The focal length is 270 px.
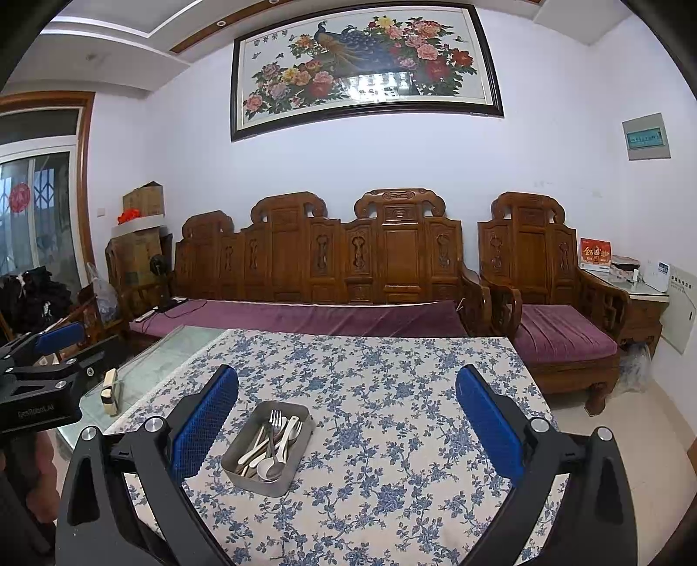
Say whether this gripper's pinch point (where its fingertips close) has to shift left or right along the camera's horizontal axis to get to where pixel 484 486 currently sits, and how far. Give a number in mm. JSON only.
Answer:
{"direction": "right", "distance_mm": 238}

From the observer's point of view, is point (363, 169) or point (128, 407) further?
point (363, 169)

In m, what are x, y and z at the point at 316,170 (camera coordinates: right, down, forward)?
(-0.191, -0.766, 1.529)

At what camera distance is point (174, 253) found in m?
1.94

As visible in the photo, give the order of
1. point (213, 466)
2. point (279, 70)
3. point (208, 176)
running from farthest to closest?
1. point (208, 176)
2. point (279, 70)
3. point (213, 466)

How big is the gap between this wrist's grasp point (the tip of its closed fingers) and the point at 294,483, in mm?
413

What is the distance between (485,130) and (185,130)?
7.329ft

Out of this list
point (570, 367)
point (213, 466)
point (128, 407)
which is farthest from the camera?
point (570, 367)

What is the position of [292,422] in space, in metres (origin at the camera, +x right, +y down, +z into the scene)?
(-0.113, 0.269, 0.507)

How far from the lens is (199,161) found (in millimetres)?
1680

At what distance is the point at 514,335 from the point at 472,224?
30.33 inches

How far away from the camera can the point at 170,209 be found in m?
1.87

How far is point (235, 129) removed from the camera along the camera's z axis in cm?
153.5

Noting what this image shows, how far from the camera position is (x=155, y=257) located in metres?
1.63

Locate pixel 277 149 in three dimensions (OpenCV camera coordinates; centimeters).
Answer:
(-45.3, -94.3, 153.7)

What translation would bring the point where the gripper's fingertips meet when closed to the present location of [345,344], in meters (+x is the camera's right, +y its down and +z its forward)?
(-0.005, 0.132, 0.755)

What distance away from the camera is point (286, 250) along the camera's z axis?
5.392 feet

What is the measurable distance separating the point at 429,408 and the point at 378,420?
124mm

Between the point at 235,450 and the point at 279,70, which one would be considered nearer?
the point at 235,450

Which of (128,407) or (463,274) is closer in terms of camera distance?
(128,407)

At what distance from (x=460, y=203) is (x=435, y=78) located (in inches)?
32.19

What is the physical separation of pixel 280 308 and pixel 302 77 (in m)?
1.53

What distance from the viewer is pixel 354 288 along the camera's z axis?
1556 mm

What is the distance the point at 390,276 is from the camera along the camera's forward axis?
1.51 metres

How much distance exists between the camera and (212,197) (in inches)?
68.59

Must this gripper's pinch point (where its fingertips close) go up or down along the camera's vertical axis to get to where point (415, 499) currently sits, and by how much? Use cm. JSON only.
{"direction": "down", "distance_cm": 30.6}

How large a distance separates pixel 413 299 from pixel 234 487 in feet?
4.26
